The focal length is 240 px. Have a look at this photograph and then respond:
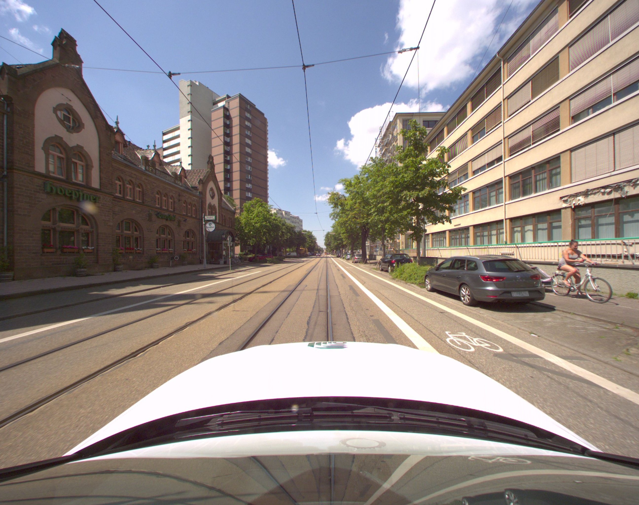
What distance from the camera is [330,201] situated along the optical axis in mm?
29518

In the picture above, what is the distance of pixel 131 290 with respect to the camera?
35.2 feet

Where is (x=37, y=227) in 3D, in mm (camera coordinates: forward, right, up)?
(12103, -14487, 1197)

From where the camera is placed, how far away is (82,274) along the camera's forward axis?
1368 cm

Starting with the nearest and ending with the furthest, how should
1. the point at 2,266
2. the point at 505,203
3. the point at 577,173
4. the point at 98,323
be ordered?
1. the point at 98,323
2. the point at 2,266
3. the point at 577,173
4. the point at 505,203

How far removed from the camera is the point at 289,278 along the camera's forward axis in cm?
1462

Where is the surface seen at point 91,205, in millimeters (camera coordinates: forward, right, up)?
(14836, -14433, 2806)

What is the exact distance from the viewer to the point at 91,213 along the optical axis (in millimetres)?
14874

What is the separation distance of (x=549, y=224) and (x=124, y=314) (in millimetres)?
27292

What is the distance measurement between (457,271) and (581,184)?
1742cm

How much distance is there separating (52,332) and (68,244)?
515 inches

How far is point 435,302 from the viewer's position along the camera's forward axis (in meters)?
7.39

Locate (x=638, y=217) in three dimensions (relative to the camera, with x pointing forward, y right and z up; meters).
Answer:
(14.24, 18.73, 1.99)

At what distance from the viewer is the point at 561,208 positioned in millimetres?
18276

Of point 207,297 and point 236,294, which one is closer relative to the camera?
point 207,297

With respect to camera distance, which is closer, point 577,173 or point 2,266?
point 2,266

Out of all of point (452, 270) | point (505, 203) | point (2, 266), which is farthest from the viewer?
point (505, 203)

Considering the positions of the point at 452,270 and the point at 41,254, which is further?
the point at 41,254

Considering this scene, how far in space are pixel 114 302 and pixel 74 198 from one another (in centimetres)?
1028

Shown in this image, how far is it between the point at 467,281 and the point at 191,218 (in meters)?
27.8

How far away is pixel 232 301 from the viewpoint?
7727 millimetres

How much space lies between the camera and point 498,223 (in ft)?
82.8

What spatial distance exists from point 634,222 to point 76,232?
3350cm
